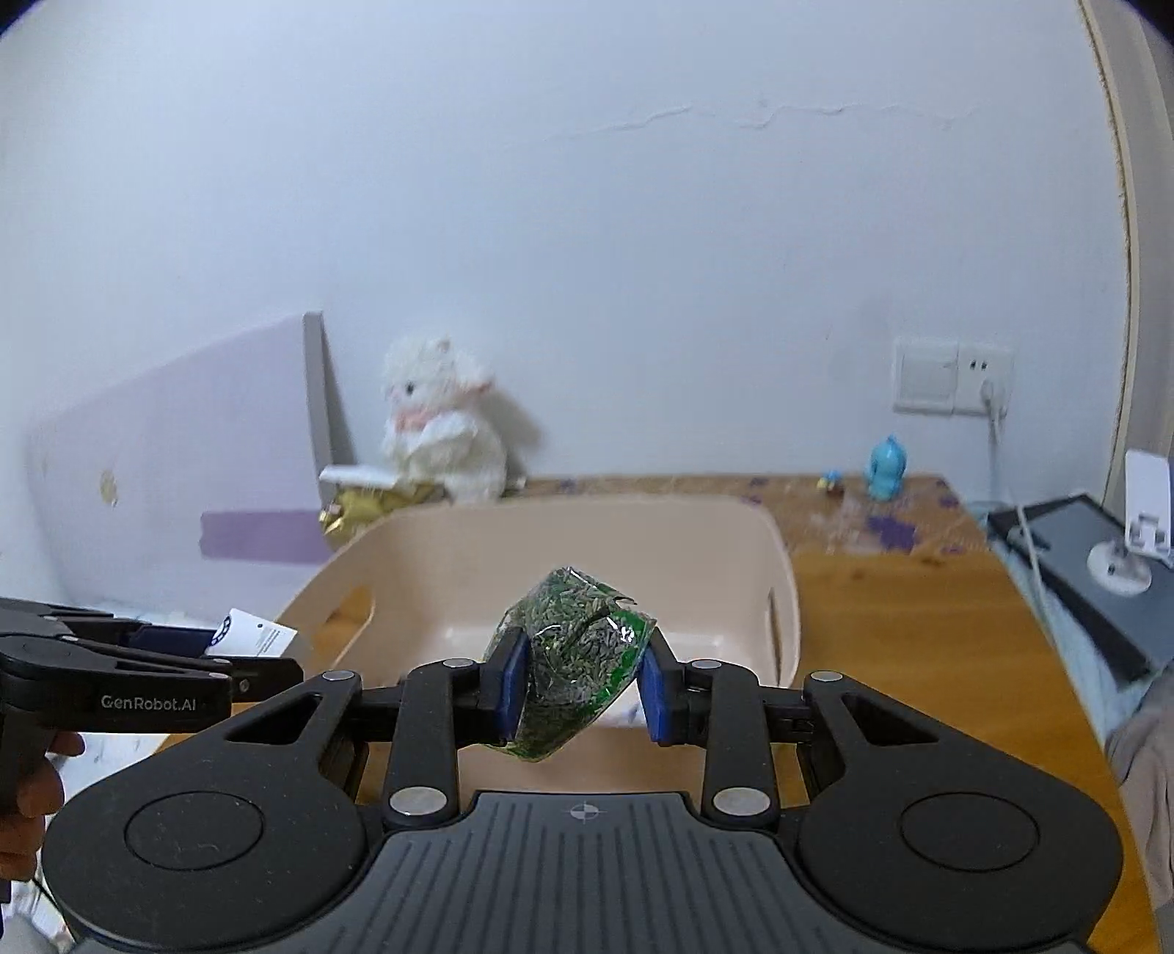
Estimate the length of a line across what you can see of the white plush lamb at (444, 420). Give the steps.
Actual span ~ 12.4 cm
Opposite edges: (388, 420), (486, 420)
Span in pixels = 486 - 388 = 98 px
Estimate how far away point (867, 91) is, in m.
0.429
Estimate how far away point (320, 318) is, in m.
0.720
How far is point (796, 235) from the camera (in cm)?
54.0
